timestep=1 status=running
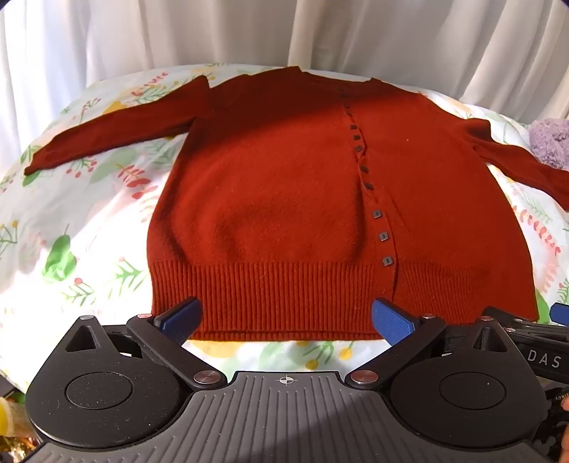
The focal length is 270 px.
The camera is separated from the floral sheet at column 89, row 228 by 25.7 cm.
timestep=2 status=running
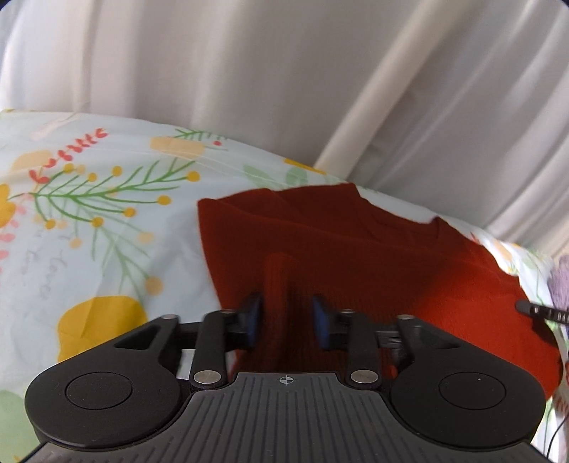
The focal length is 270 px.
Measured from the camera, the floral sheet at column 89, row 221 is 17.2 cm away.
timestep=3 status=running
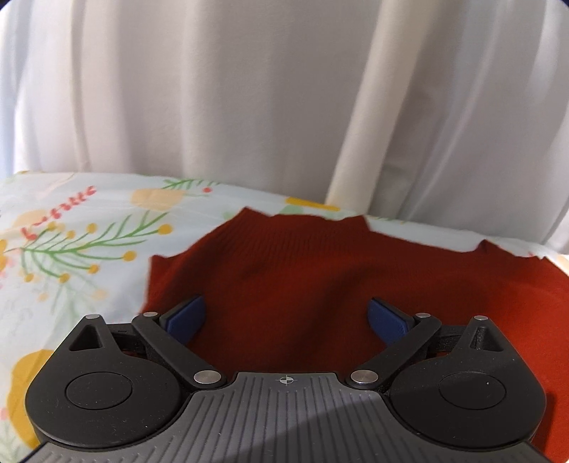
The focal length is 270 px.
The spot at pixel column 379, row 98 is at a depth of 22.9 cm.
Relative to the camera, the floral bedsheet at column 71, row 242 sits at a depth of 18.9 cm.
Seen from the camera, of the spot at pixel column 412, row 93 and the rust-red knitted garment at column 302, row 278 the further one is the spot at pixel column 412, row 93.
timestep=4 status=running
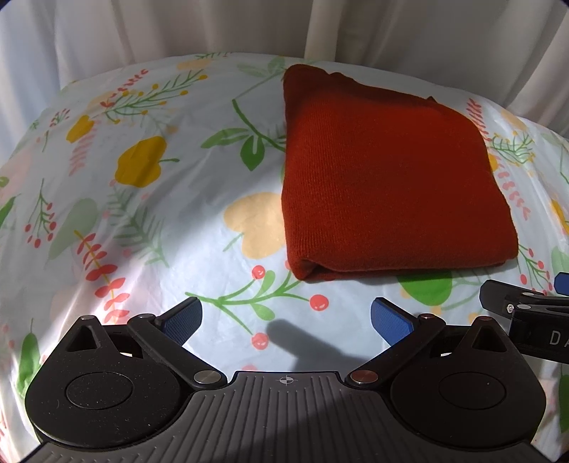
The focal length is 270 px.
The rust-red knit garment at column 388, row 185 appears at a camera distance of 19.4 cm.
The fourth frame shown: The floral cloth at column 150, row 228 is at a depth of 22.7 cm.
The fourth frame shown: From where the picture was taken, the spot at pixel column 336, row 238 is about 18.0 cm away.
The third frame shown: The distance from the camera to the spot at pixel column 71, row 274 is 16.4 cm.
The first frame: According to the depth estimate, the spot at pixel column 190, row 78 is 47.2 cm from the camera.
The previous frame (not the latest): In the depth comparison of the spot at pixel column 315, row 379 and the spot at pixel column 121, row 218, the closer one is the spot at pixel column 315, row 379.
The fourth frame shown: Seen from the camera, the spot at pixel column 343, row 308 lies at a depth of 20.1 cm.
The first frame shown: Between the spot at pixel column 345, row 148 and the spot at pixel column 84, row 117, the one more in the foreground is the spot at pixel column 345, row 148.
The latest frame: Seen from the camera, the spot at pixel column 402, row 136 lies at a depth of 22.3 cm.
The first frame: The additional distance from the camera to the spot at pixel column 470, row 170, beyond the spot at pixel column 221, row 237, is 9.2 cm.
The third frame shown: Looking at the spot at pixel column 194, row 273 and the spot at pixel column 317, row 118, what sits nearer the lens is the spot at pixel column 194, row 273.
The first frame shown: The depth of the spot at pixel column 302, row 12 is 41.5 cm.
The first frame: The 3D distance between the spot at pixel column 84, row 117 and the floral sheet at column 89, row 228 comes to 34.9 cm.
